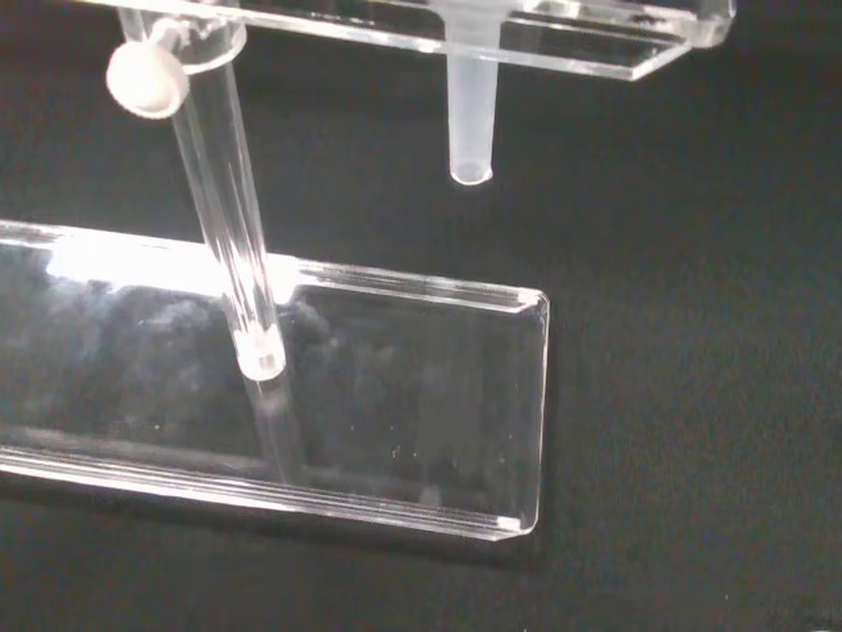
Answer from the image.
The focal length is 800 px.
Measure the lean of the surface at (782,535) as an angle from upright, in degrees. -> 90°
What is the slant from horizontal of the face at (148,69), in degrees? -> 56°
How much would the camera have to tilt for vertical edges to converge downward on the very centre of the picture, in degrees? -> 36°
